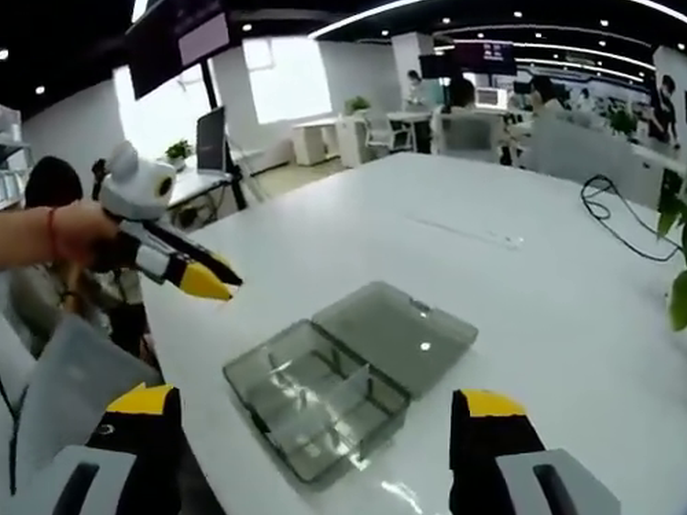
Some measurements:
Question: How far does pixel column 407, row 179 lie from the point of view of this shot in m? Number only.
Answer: 0.91

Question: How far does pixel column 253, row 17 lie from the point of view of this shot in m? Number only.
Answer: 3.40

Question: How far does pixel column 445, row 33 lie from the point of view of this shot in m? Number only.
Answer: 4.48

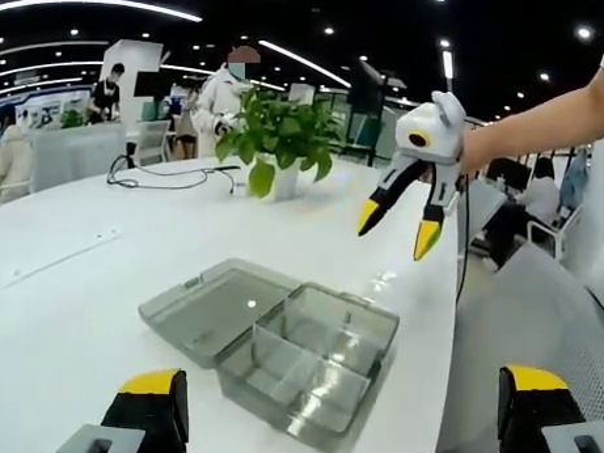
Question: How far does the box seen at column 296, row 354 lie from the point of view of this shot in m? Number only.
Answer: 0.21

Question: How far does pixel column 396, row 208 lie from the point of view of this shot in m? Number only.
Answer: 0.88

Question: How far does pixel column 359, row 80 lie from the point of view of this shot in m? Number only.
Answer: 1.92

